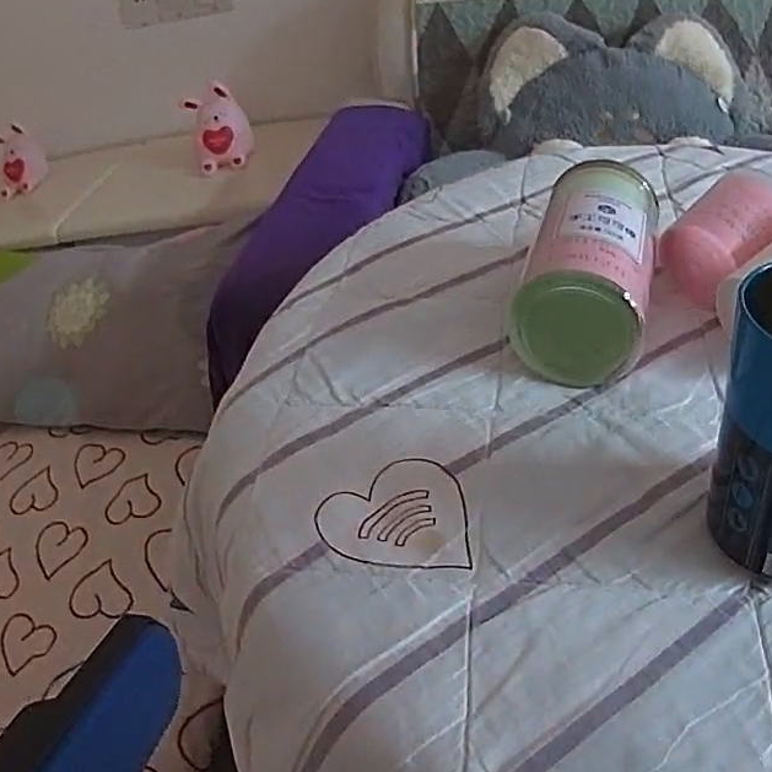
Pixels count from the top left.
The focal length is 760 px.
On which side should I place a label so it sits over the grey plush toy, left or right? Right
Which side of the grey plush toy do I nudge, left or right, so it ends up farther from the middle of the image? Left
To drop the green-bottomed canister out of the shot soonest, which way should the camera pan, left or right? Left
